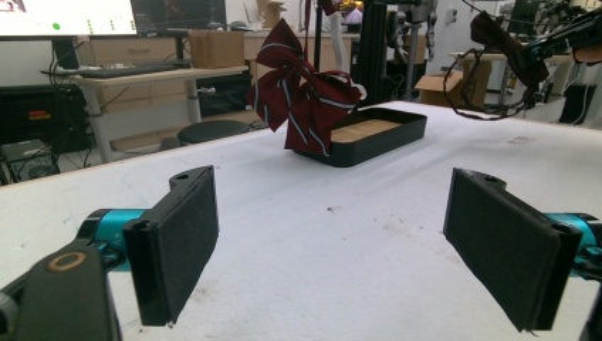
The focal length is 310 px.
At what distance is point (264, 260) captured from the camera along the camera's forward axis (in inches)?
8.17

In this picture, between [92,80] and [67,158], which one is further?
[67,158]

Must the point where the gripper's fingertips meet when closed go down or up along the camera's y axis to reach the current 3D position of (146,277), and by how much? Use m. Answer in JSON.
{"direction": "down", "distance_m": 0.017}

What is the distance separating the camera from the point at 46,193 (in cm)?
30.0

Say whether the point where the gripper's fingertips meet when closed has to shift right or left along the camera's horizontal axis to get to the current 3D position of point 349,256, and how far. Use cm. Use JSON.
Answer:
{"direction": "right", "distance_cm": 2.4}

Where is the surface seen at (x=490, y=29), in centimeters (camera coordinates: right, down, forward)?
(24.9, -18.6, 40.2)

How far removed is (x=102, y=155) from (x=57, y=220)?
1.59 metres

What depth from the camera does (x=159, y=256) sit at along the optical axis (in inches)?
2.71

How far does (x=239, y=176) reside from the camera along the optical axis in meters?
0.34

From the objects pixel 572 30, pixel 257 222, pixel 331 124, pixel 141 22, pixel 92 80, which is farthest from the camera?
pixel 141 22

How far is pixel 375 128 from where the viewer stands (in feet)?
1.55

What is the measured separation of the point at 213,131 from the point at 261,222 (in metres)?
1.13

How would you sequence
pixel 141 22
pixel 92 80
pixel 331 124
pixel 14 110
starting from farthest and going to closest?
pixel 14 110 > pixel 141 22 > pixel 92 80 > pixel 331 124

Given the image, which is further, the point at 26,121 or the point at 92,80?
the point at 26,121

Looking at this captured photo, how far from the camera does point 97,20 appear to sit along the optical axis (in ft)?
4.61

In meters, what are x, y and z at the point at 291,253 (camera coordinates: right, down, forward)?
(-0.007, 0.058, 0.215)

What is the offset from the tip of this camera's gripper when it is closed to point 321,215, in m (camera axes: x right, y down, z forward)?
(0.008, 0.030, 0.147)

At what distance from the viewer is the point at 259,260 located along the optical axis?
20.8cm

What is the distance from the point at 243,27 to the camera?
277.1 cm

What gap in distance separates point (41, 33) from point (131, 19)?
15.55 inches

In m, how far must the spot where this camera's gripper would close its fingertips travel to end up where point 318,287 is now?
0.10

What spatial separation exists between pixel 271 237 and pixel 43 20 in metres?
1.59

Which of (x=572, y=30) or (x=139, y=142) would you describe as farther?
(x=139, y=142)

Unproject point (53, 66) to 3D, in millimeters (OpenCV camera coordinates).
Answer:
(-1201, -506, 1480)

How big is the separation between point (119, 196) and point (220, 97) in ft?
8.73

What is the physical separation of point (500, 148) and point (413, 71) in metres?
3.39

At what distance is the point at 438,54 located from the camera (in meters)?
3.69
